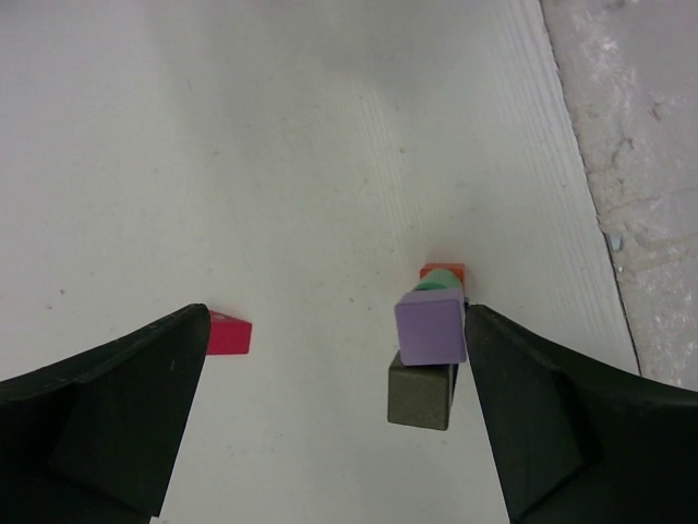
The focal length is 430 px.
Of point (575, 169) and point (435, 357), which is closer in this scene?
point (435, 357)

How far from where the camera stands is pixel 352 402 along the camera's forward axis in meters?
0.354

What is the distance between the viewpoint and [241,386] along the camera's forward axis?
384 millimetres

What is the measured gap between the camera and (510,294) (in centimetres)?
30.7

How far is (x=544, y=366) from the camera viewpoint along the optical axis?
0.290ft

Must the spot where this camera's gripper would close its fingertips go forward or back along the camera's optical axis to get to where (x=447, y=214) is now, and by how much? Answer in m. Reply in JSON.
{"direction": "forward", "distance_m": 0.165}

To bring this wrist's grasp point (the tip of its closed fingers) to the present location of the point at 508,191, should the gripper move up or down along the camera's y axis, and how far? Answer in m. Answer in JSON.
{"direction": "up", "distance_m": 0.076}

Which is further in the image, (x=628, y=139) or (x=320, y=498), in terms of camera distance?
(x=320, y=498)

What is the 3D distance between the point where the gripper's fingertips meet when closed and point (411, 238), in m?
0.187

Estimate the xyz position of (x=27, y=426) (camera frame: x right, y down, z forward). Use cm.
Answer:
(-5.5, 2.7, 7.0)

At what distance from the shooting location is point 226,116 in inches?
13.95

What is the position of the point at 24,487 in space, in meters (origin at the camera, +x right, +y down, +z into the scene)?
(-0.055, 0.037, 0.070)

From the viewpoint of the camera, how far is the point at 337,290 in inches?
13.61

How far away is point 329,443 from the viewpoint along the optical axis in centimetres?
36.5

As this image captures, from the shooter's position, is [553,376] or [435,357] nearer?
[553,376]

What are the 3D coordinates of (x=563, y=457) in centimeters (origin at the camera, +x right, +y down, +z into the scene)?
(3.9, 3.6, 7.9)

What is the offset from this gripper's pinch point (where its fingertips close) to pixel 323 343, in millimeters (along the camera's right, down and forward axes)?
(-19, 40, 207)

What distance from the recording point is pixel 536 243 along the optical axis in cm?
29.7

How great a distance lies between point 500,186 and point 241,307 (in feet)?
0.770

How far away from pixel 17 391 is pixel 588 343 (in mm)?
315

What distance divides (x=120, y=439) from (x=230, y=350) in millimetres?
281

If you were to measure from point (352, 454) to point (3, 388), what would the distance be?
12.48 inches

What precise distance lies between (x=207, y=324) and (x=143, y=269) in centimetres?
28.8

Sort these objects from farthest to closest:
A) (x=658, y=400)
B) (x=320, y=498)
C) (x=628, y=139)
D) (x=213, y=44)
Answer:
(x=320, y=498) > (x=213, y=44) > (x=628, y=139) > (x=658, y=400)

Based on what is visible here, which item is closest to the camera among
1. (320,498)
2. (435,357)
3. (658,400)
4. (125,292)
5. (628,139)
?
(658,400)

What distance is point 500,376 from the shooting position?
11.5 centimetres

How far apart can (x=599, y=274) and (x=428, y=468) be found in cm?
19.9
